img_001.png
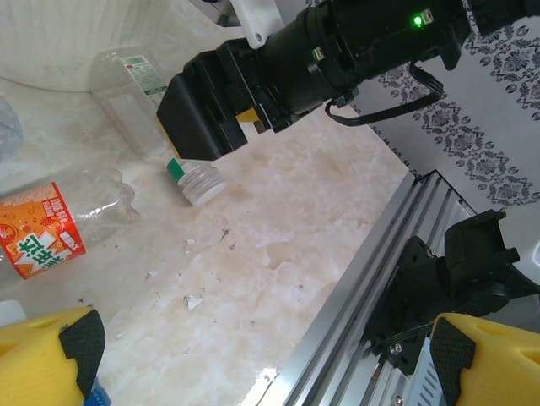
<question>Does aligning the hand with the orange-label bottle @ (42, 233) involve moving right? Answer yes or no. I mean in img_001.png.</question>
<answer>no</answer>
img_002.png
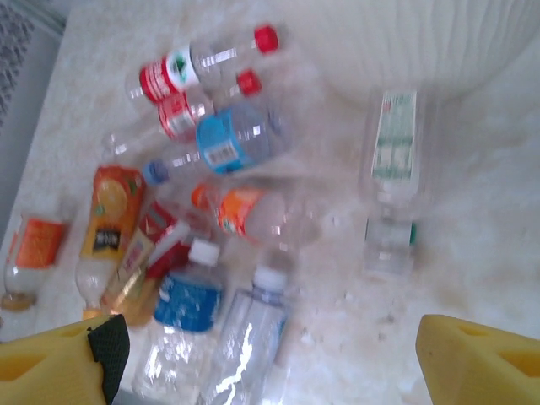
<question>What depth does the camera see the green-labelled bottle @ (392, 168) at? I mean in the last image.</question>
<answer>about 258 mm</answer>
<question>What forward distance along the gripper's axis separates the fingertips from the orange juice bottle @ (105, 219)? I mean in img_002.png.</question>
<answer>about 302 mm</answer>
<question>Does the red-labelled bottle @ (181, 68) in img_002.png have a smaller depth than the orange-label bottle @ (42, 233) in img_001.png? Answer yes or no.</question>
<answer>no</answer>
